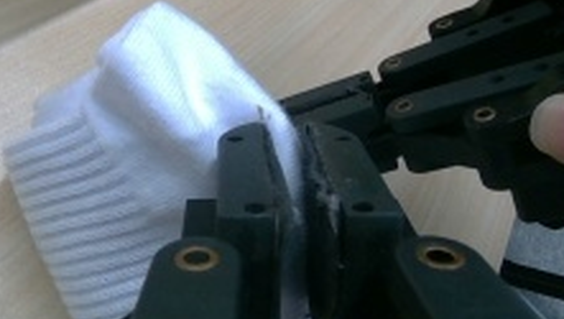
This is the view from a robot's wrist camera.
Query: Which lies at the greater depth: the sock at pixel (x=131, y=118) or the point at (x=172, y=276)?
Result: the sock at pixel (x=131, y=118)
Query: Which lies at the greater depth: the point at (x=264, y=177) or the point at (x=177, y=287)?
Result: the point at (x=264, y=177)
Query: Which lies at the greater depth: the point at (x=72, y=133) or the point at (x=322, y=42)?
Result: the point at (x=322, y=42)
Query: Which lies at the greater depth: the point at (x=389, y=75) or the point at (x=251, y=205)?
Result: the point at (x=389, y=75)
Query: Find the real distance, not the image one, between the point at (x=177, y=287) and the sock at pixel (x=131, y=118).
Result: 1.6 in
